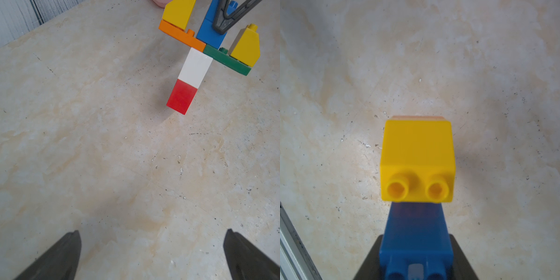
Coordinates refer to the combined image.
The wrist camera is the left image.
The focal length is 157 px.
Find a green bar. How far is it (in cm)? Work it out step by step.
Pixel: (228, 61)
Edge pixels: (205, 46), (250, 70)
Size in pixels = √((250 - 205)² + (70 - 46)²) = 51 px
Actual size ≈ 5.9 cm
Depth = focal length × actual size / size in pixels = 157 × 5.9 / 51 = 18.2 cm
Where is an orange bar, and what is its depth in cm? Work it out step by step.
Pixel: (179, 35)
Edge pixels: (160, 22), (205, 46)
Size in pixels = √((205 - 160)² + (46 - 22)²) = 51 px
Actual size ≈ 5.7 cm
Depth = focal length × actual size / size in pixels = 157 × 5.7 / 51 = 17.5 cm
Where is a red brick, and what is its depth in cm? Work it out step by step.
Pixel: (181, 97)
Edge pixels: (171, 92), (191, 102)
Size in pixels = √((191 - 171)² + (102 - 92)²) = 22 px
Actual size ≈ 3.3 cm
Depth = focal length × actual size / size in pixels = 157 × 3.3 / 22 = 23.6 cm
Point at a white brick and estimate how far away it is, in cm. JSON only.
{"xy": [196, 67], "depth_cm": 21.4}
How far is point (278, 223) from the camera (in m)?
0.218
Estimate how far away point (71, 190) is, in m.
0.267
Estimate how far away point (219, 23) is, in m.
0.163
